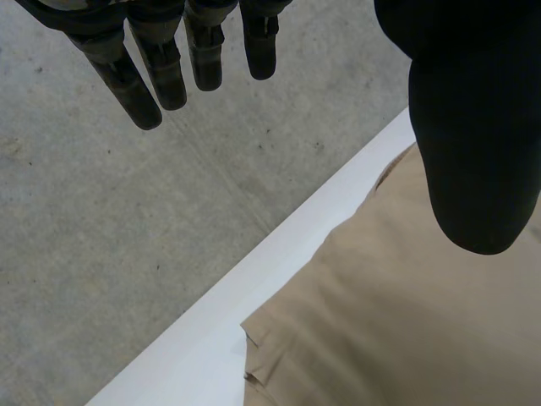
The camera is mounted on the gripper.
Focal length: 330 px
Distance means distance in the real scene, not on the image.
line length point x=39, y=302 to point x=370, y=130: 753 millimetres.
depth of point x=109, y=266: 587 millimetres.
point x=42, y=304 or point x=354, y=42 nearer camera: Point x=42, y=304.
